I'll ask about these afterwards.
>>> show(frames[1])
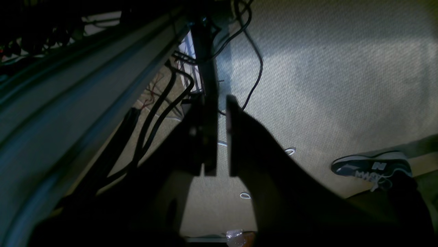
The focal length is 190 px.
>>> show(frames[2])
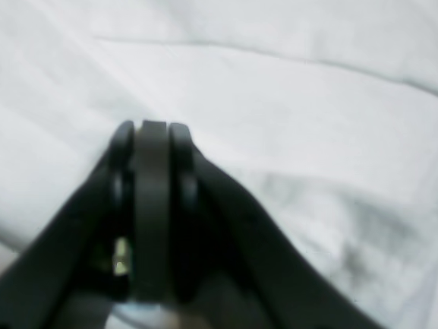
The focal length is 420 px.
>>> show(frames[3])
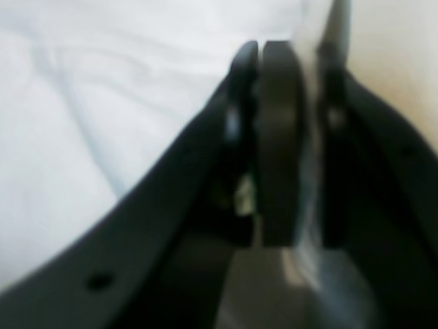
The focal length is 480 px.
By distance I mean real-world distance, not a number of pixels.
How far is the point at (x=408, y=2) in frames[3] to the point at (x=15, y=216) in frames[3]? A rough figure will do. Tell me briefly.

Straight line: 124 mm.

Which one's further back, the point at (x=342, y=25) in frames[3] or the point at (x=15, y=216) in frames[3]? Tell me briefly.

It would be the point at (x=15, y=216) in frames[3].

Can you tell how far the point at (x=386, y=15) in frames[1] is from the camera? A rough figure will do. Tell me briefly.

Approximately 177 mm.

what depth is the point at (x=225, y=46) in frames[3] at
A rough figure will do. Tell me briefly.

About 126 mm.

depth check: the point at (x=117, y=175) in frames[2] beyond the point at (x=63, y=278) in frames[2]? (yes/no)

Yes

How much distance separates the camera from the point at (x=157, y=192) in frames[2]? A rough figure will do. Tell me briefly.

Close to 88 mm.

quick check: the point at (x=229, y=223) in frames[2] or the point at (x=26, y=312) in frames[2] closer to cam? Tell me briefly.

That's the point at (x=26, y=312) in frames[2].

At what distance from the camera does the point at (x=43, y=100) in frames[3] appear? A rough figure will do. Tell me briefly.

The depth is 146 mm.

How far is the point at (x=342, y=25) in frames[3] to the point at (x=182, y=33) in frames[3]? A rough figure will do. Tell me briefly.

Around 45 mm, point to point.

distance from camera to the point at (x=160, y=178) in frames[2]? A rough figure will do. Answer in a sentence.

The camera is 90 mm from the point at (x=160, y=178) in frames[2].

